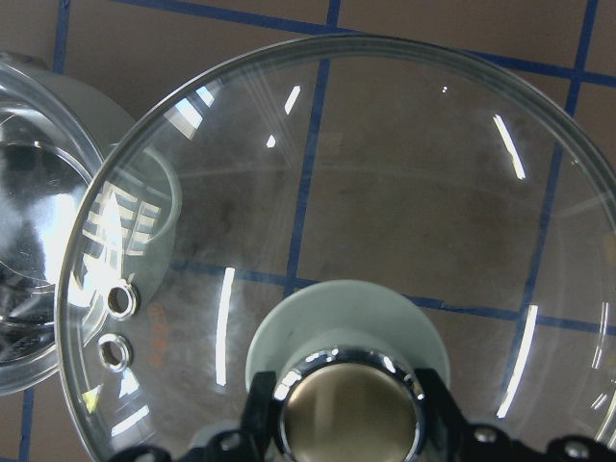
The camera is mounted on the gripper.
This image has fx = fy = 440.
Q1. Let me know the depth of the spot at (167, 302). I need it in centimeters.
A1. 21.3 centimeters

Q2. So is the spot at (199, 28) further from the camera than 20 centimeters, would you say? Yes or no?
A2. yes

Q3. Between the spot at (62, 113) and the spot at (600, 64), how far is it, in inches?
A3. 17.8 inches

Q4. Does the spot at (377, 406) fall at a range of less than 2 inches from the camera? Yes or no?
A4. no

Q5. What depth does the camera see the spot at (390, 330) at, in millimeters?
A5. 151 millimeters

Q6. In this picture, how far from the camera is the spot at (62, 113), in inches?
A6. 11.2 inches

